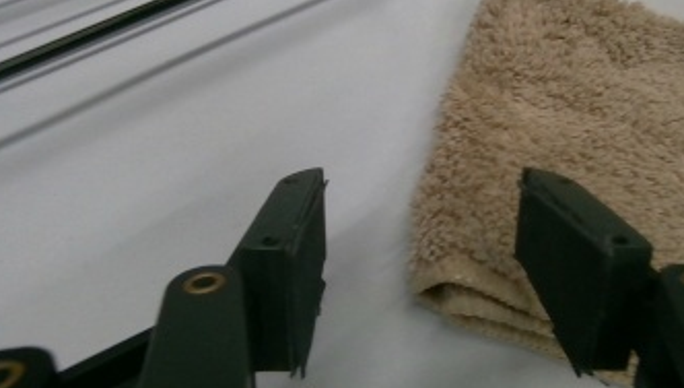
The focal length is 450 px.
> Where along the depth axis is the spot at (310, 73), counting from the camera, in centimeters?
15.8 centimeters.
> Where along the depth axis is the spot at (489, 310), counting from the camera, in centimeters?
11.0 centimeters.
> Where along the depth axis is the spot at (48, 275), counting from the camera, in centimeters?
12.6 centimeters.
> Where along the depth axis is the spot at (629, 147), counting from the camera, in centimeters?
13.0 centimeters.
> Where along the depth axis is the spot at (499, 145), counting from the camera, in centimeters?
12.8 centimeters.
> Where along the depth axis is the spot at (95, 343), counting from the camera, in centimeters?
11.9 centimeters.
